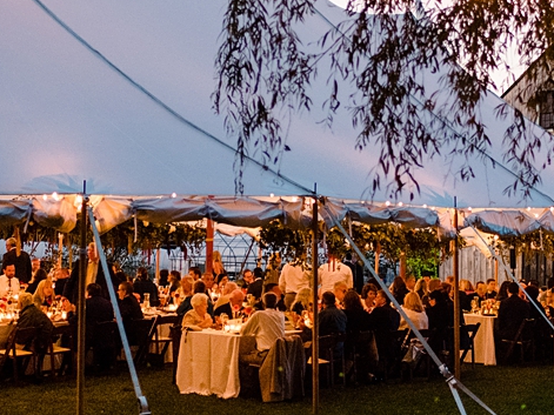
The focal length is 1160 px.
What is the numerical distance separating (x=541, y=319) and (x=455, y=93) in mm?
11419

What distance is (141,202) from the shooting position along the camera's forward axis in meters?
10.2

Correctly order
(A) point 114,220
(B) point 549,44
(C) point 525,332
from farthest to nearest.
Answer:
(C) point 525,332 > (A) point 114,220 > (B) point 549,44

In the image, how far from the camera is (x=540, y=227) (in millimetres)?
12987

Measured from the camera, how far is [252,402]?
11480 millimetres

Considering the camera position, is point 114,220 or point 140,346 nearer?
point 114,220

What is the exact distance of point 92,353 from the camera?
1409 cm

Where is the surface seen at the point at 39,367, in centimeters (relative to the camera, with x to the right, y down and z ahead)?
(-257, 173, 1283)

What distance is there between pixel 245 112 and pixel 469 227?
801cm

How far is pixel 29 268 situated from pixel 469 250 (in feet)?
44.2

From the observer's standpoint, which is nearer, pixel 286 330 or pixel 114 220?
pixel 114 220

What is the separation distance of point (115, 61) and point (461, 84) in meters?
7.21

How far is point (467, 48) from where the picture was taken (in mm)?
5013

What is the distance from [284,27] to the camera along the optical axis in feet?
16.7

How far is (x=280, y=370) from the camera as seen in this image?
11597mm

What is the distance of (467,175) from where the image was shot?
23.3 ft

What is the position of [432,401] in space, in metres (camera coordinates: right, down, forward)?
(1.53, 1.91, 11.43)

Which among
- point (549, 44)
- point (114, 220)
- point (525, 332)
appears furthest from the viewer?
point (525, 332)

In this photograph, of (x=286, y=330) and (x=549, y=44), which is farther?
(x=286, y=330)

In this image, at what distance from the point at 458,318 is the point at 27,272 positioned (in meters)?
7.05

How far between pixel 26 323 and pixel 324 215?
3691mm

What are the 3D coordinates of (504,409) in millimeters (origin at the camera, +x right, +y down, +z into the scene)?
(2152, 1916, 10944)

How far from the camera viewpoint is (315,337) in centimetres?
1030
